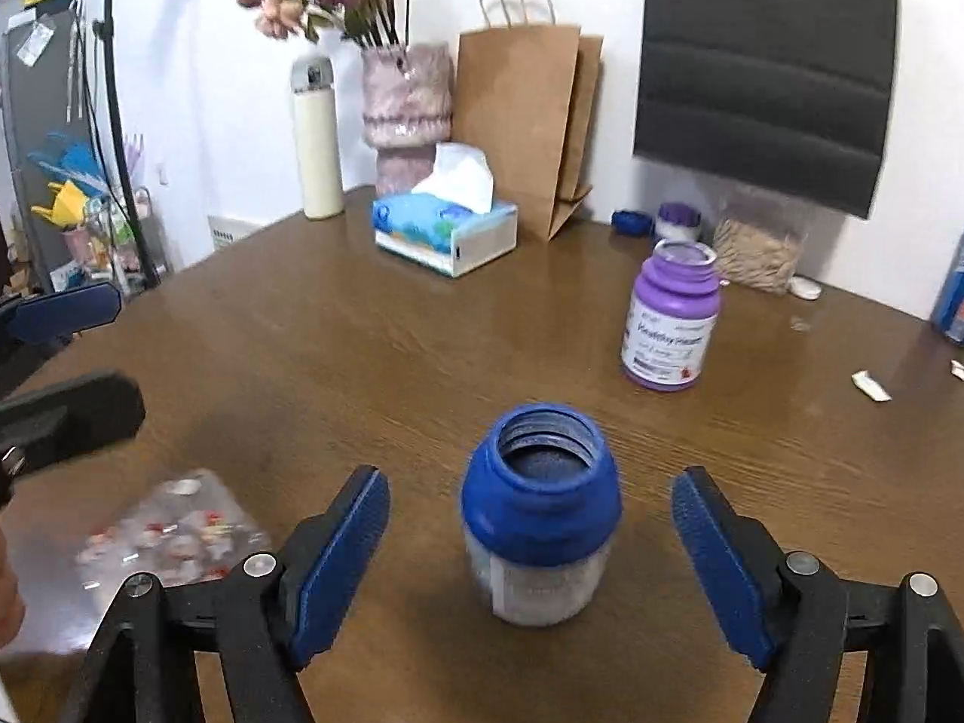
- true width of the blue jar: 5.8cm
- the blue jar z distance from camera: 14.2cm
